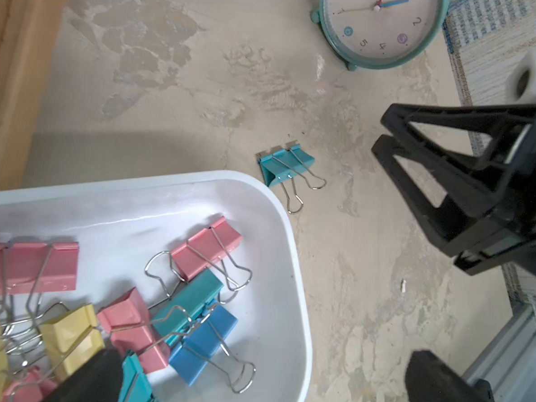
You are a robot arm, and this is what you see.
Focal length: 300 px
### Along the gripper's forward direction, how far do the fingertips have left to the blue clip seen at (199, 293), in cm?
Approx. 9.8 cm.

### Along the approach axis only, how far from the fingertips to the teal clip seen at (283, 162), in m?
0.206 m from the fingertips.

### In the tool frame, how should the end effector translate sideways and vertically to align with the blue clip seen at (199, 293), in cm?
The gripper should go 4.8 cm left and 6.7 cm down.

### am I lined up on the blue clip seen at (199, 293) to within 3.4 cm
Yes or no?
No.

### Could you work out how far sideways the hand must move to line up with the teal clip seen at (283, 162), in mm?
Close to 14 mm right.

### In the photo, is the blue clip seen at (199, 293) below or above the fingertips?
The blue clip seen at (199, 293) appears above the fingertips in the photo.

